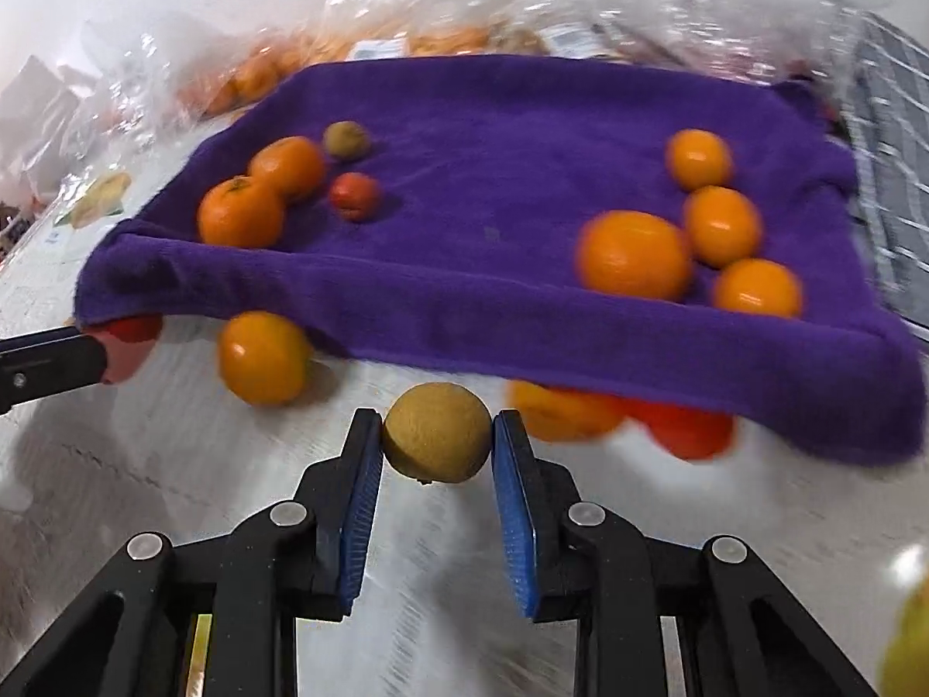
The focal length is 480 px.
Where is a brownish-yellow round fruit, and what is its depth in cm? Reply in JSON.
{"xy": [438, 430], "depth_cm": 10.8}
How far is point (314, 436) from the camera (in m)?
0.156
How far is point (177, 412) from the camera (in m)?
0.169
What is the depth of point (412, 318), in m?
0.156
